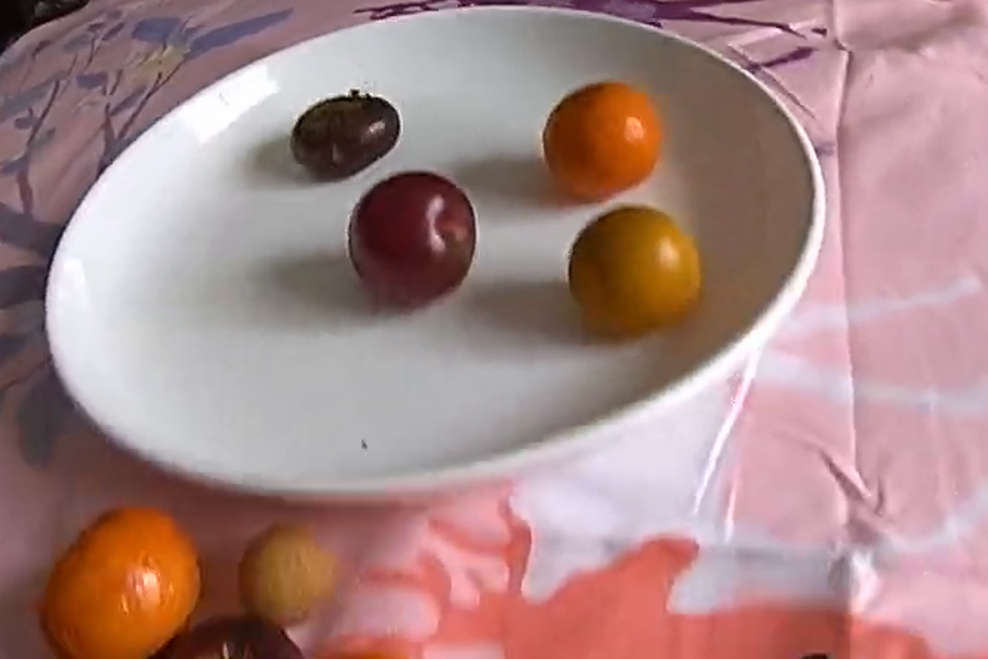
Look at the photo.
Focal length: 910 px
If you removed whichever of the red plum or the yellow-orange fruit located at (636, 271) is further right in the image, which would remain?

The red plum

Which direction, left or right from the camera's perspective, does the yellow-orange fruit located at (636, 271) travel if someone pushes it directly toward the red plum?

Left

